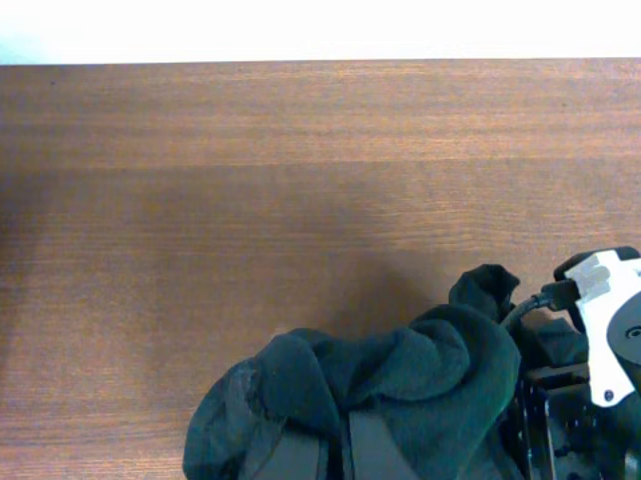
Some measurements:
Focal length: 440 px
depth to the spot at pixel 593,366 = 21 centimetres
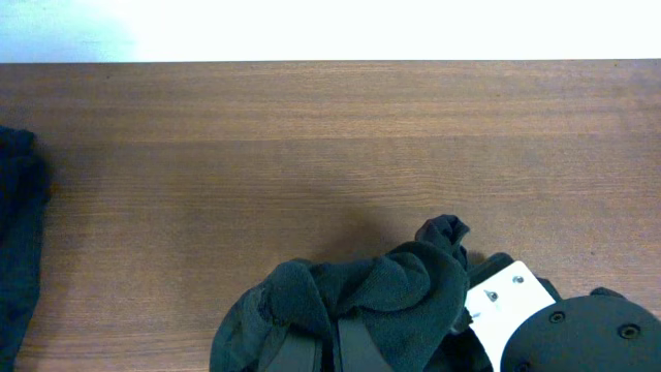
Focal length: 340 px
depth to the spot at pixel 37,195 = 38 centimetres
